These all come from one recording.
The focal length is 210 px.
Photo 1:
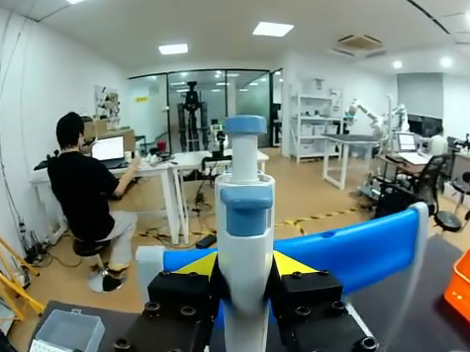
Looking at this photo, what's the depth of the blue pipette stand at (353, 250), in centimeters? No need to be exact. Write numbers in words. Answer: fifteen centimetres
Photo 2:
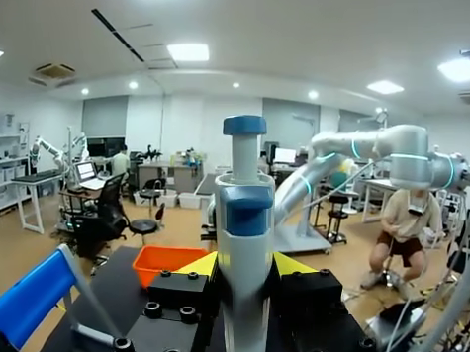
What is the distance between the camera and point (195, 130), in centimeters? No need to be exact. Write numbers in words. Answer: five hundred sixteen centimetres
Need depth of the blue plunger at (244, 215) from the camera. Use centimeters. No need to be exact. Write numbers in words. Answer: eight centimetres
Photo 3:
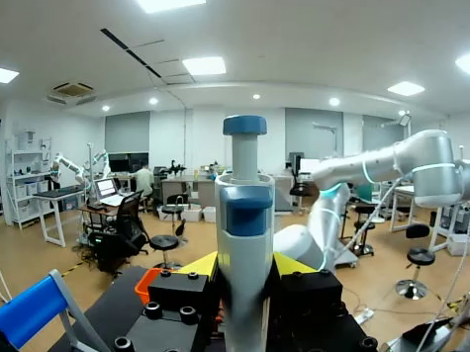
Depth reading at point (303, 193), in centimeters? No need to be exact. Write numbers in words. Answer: four hundred thirty-two centimetres
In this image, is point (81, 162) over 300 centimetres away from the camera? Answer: yes
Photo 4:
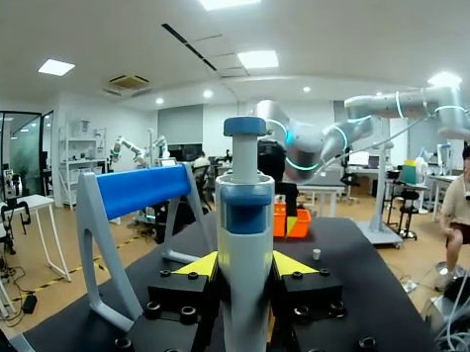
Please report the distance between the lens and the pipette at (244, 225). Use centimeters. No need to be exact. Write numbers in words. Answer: nine centimetres
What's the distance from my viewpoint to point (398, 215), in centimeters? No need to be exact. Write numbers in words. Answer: two hundred ninety-seven centimetres
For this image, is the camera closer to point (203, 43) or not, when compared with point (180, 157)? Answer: yes
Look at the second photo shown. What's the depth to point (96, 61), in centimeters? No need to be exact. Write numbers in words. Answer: two hundred fifty-nine centimetres
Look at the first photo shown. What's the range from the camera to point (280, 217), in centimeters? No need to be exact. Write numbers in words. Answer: two hundred twenty centimetres
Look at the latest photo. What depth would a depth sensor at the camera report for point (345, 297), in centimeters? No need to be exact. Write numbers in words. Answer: thirty-five centimetres
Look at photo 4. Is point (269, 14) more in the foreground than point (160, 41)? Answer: yes
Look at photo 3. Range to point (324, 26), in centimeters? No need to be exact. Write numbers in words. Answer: one hundred sixty-five centimetres
